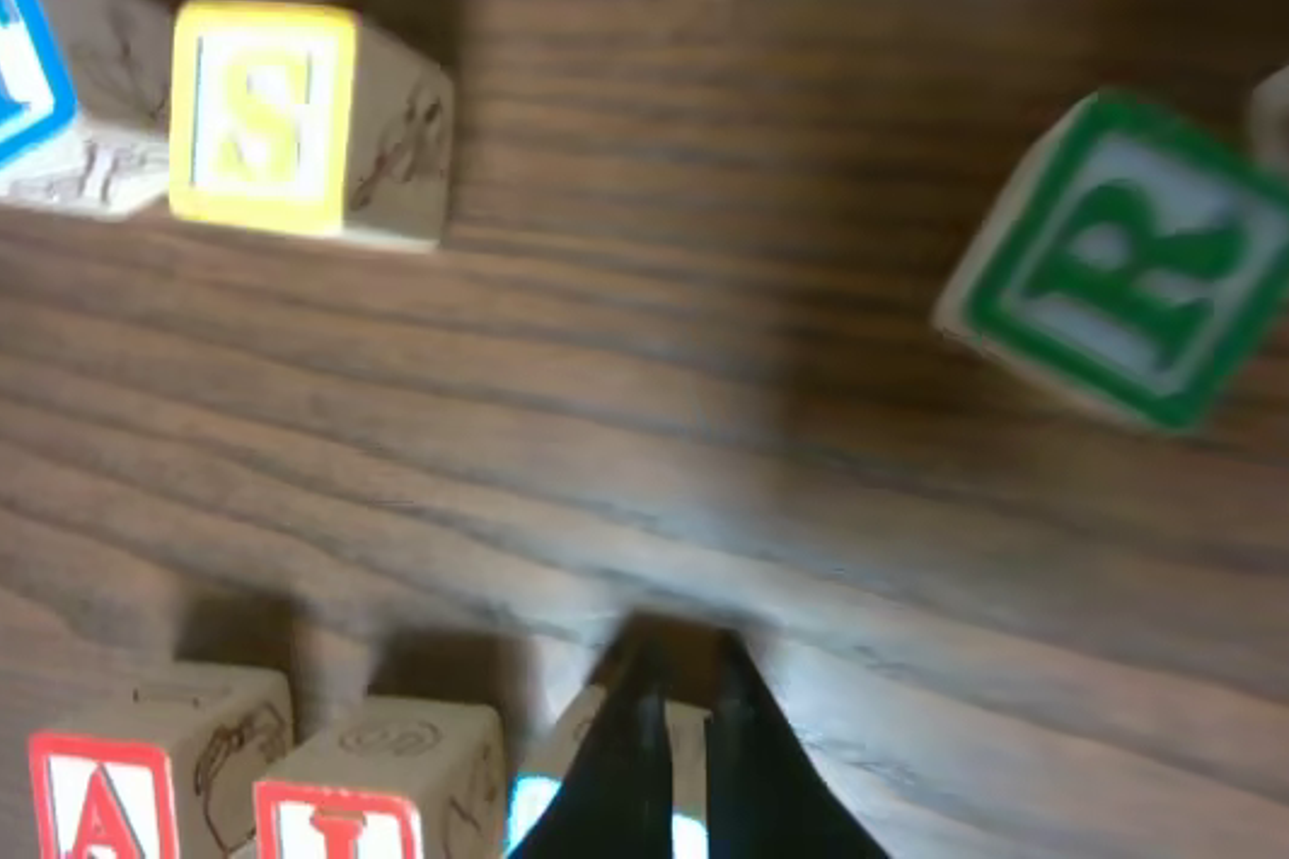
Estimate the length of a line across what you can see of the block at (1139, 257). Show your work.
True size ≈ 3.2 cm
Endpoints: (1066, 393), (1206, 136)
Apparent size = sqrt((1206 - 1066)^2 + (393 - 136)^2) = 293 px
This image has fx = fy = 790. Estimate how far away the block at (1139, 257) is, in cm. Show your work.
Distance = focal length * true size / apparent size = 790 * 3.2 / 293 = 8.6 cm
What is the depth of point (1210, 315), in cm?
8.8
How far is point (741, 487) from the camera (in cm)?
13.2
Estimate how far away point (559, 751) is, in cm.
12.8
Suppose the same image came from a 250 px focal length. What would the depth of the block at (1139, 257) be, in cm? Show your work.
Distance = focal length * true size / apparent size = 250 * 3.2 / 293 = 2.7 cm
